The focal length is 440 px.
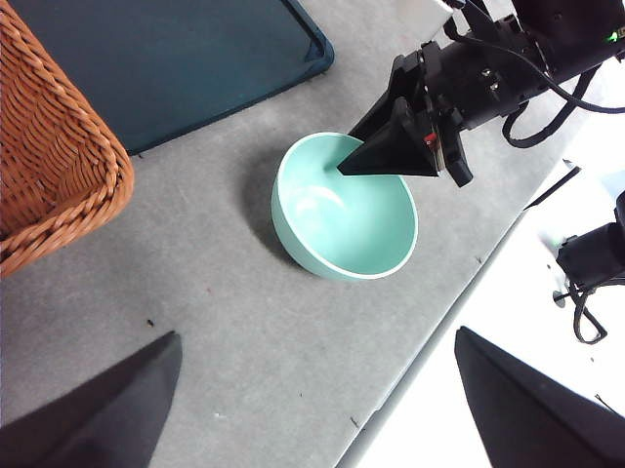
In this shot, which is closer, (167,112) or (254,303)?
(254,303)

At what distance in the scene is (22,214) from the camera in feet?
0.87

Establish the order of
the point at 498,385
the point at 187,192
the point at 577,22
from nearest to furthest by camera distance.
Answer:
the point at 498,385 < the point at 577,22 < the point at 187,192

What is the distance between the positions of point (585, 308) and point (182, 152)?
45.4 centimetres

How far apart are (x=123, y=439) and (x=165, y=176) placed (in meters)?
0.26

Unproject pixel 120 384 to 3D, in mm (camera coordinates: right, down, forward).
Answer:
(-41, 31, 92)

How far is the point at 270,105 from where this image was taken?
1.320ft

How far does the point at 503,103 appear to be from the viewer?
29.3cm

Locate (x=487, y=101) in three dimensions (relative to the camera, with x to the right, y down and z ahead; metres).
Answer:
(0.111, -0.088, 0.294)

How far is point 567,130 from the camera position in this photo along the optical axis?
2.154 feet

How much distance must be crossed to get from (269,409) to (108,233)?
158 mm

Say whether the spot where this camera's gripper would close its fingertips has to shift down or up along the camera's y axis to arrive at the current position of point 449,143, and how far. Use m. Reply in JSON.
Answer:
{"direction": "up", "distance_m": 0.092}

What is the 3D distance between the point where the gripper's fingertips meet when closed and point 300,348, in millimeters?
209

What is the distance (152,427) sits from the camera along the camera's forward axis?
105 millimetres

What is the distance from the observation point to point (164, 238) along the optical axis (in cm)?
30.9

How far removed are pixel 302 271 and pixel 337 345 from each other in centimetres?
6.3

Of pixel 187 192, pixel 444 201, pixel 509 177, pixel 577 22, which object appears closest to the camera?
pixel 577 22

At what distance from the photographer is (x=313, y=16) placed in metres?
0.48

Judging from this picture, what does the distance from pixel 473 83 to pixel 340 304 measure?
0.19 m

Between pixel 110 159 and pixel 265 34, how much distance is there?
247 mm

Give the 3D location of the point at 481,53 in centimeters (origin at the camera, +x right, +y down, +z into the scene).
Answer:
(10.5, -11.8, 28.8)

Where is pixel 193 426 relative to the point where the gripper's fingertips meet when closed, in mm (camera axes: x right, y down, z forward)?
(-78, 88, 149)

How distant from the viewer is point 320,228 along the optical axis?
0.38 m

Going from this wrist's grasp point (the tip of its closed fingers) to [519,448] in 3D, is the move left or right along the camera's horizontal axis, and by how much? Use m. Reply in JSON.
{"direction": "right", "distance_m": 0.039}

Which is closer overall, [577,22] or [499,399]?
[499,399]

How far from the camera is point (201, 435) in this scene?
0.893ft

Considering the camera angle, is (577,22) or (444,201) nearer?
(577,22)
